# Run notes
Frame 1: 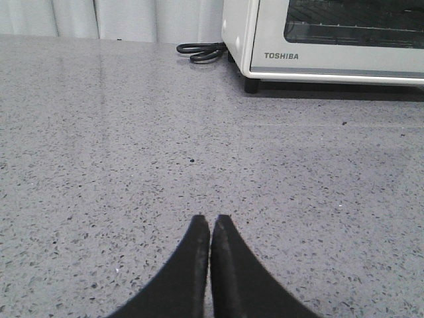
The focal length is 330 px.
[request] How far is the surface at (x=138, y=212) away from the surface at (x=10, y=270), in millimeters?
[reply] 74
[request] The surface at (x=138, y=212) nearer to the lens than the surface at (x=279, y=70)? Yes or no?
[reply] Yes.
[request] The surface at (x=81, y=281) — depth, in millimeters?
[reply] 167
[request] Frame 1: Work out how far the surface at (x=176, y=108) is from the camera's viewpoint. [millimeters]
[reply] 361
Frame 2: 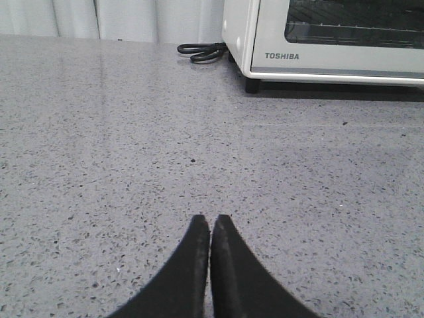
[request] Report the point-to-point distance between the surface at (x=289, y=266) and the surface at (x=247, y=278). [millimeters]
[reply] 121
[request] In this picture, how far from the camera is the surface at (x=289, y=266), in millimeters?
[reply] 183
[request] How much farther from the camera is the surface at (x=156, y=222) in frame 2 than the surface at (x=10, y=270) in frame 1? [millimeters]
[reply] 37
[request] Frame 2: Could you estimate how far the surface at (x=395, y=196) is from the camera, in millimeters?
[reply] 246
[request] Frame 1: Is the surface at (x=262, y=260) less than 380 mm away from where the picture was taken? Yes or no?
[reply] Yes.
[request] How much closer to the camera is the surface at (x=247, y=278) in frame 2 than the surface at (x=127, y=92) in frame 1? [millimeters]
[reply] 318
